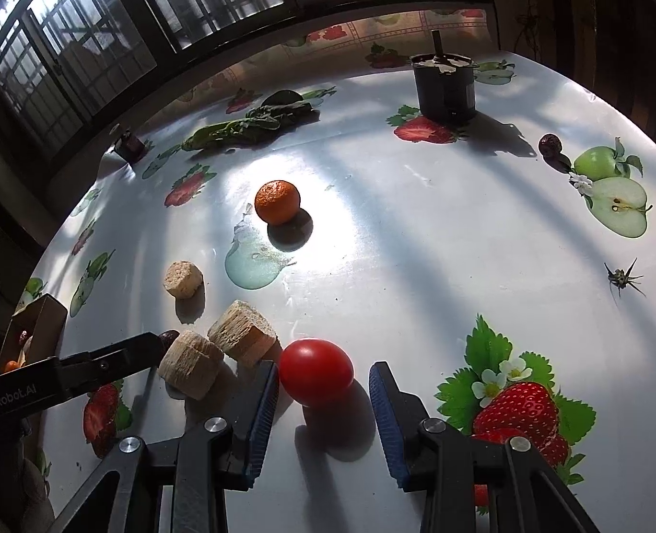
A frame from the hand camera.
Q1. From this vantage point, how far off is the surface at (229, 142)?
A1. 34.6 cm

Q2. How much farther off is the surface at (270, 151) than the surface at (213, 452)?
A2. 22.6 cm

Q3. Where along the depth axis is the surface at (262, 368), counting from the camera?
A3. 10.8 cm

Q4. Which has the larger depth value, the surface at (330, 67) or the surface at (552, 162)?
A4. the surface at (330, 67)

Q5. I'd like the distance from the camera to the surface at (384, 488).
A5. 9.3 cm

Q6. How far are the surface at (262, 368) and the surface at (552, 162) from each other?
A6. 24.9 cm

